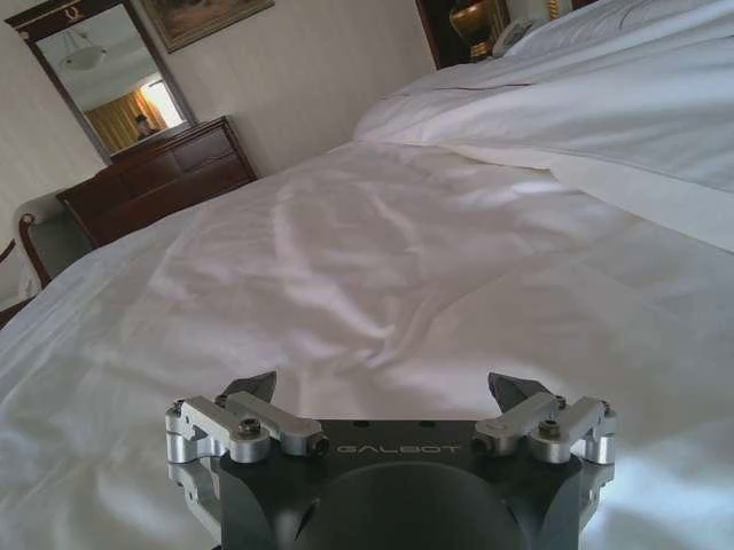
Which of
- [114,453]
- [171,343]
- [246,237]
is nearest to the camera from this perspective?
[114,453]

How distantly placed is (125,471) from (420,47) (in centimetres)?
352.2

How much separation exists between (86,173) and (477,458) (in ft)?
12.039

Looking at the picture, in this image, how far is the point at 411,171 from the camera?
818 mm

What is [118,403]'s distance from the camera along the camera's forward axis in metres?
0.477

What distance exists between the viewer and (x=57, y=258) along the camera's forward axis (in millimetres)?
2746

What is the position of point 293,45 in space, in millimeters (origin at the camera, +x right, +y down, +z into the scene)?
(-487, -1635, 3128)

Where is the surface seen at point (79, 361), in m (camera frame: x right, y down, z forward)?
(-0.388, 0.114, 0.612)

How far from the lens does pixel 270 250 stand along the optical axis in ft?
2.317

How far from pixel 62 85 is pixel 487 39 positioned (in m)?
2.671

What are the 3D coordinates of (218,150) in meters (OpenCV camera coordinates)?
(-0.913, -0.811, 2.840)

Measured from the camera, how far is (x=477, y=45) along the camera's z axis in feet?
7.130

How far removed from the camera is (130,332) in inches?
25.01

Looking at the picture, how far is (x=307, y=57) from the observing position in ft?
10.412

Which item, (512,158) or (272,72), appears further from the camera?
(272,72)

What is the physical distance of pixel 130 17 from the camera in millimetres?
2856

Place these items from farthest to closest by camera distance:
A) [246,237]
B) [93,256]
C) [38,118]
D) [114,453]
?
[38,118], [93,256], [246,237], [114,453]

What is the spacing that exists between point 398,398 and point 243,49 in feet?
10.947

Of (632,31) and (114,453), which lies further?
(632,31)

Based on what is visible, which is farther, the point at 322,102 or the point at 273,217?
the point at 322,102

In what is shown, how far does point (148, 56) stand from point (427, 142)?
112.41 inches

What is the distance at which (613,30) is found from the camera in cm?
111.4

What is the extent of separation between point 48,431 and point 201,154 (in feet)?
8.618
